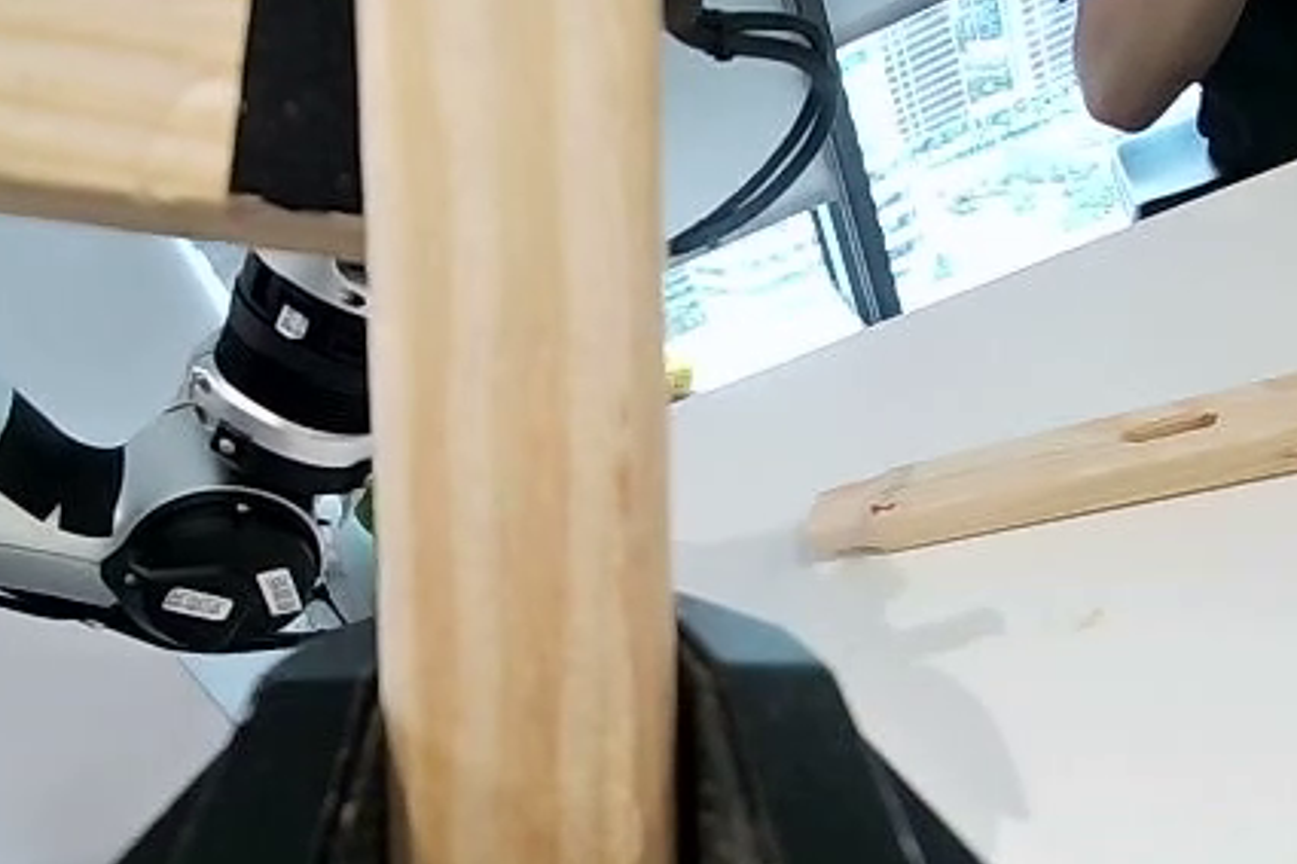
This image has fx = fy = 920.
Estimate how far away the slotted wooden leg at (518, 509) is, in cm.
7.5
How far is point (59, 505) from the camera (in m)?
0.325
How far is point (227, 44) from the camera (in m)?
0.088
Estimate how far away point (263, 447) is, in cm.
31.3
